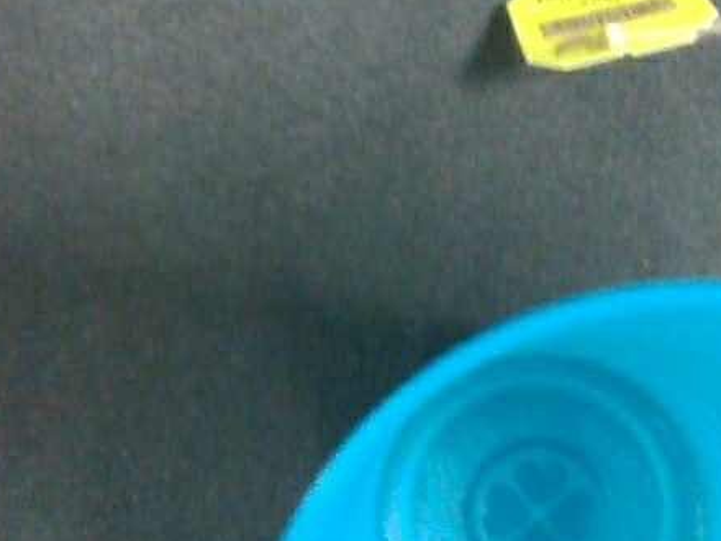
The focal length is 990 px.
What's the distance from my viewpoint to the surface at (x=385, y=322)?
Answer:
16.6 centimeters
In the actual world, the surface at (x=243, y=431) is how far from the surface at (x=666, y=487)?
Answer:
7.0 centimeters
How far is the surface at (x=61, y=9) from where the picture was taken?
Answer:
16.8 centimeters
What's the spatial distance between the surface at (x=256, y=171) and the surface at (x=189, y=479)?
Answer:
5.3 centimeters
Measure the straight-line distance from the surface at (x=100, y=520) to the surface at (x=61, y=9).
Answer:
8.6 centimeters
What distance separates the surface at (x=256, y=171) from the camera?
Answer:
16.7 centimeters
Estimate the camera's range to the surface at (x=100, y=520).
Answer:
16.7 centimeters
